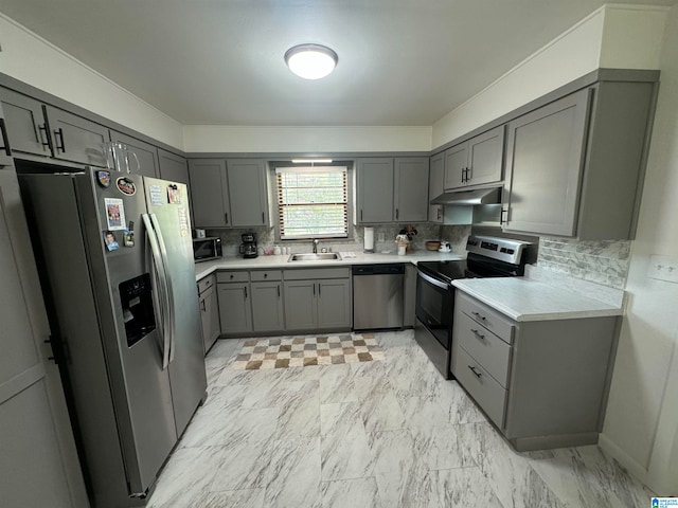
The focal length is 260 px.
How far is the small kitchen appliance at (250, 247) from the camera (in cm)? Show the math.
Opposite edges: (248, 232), (248, 258)
True size ≈ 34.2 cm
Size in pixels = 258 − 232 = 26 px
Depth = focal length × true size / size in pixels = 260 × 34.2 / 26 = 342.0 cm
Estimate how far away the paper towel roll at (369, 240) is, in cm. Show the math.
Opposite edges: (369, 227), (369, 251)
True size ≈ 34.3 cm
Size in pixels = 251 − 227 = 24 px
Depth = focal length × true size / size in pixels = 260 × 34.3 / 24 = 371.6 cm
